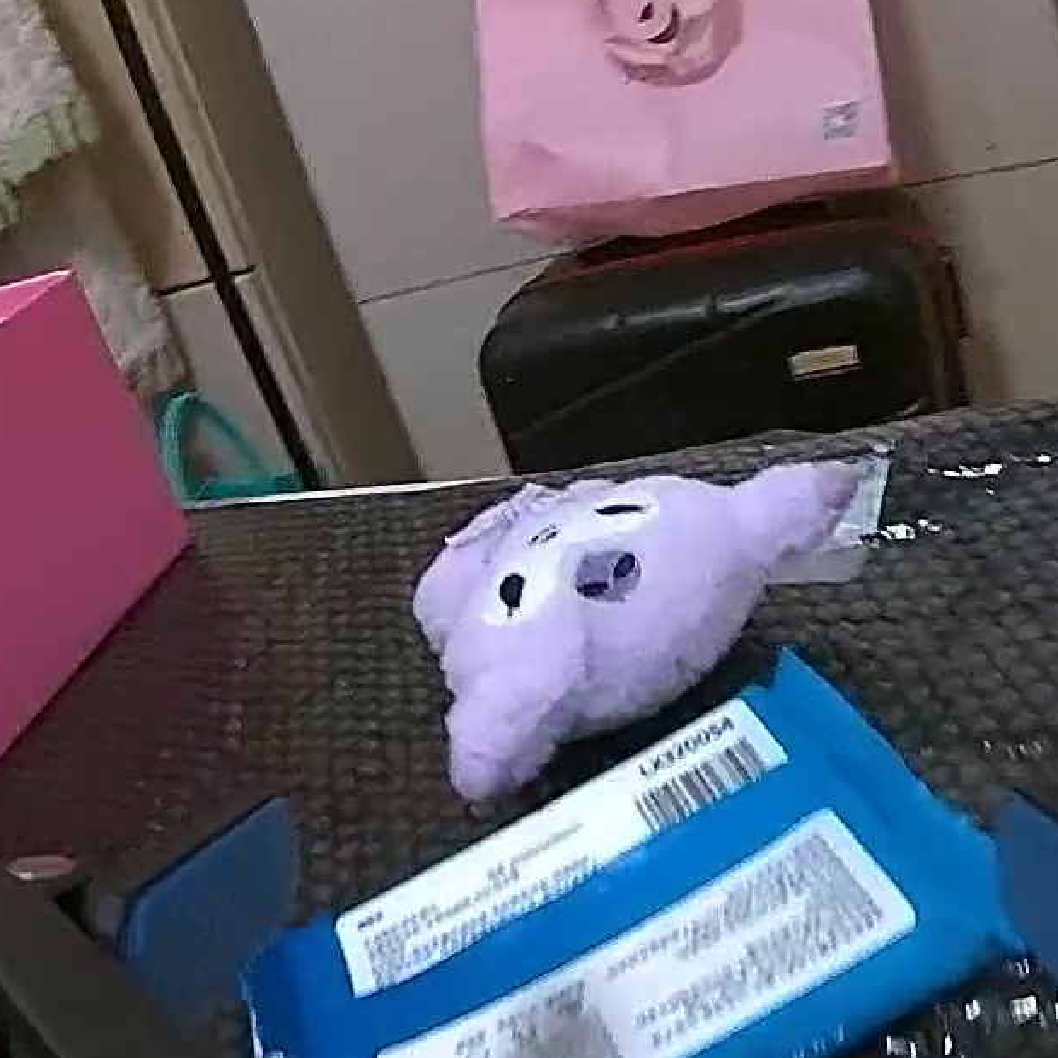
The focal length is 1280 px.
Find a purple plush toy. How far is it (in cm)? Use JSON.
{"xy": [577, 601], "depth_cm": 27.1}
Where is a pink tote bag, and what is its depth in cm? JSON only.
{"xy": [673, 40], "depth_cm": 90.5}
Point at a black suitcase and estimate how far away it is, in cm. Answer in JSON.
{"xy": [806, 316], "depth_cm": 88.6}
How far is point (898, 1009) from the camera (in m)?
0.18
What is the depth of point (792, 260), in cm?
90.6
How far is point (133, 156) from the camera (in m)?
1.29
